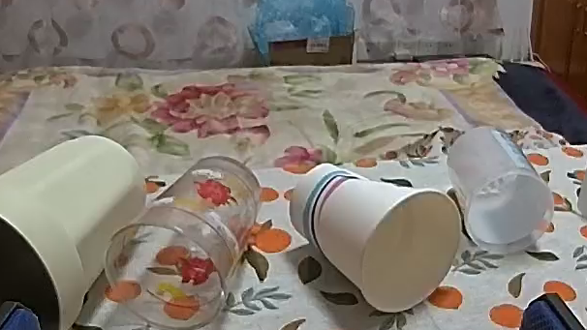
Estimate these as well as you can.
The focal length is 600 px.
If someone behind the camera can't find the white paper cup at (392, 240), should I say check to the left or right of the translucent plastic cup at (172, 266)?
right
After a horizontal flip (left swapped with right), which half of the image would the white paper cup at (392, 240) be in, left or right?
left
